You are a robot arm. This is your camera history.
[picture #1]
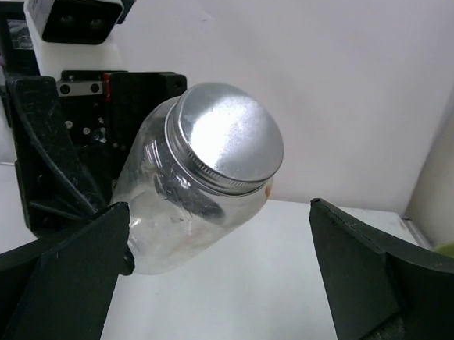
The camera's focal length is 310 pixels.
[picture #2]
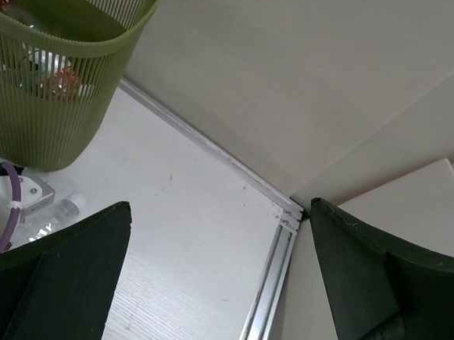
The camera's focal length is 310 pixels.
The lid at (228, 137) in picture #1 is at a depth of 13.3 cm.
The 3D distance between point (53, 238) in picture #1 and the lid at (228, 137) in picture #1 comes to 7.5 cm.
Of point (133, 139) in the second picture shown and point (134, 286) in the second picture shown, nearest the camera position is point (134, 286) in the second picture shown.
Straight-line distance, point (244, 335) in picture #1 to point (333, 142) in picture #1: 49.8 cm.
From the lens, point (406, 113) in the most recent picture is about 53.2 cm away.
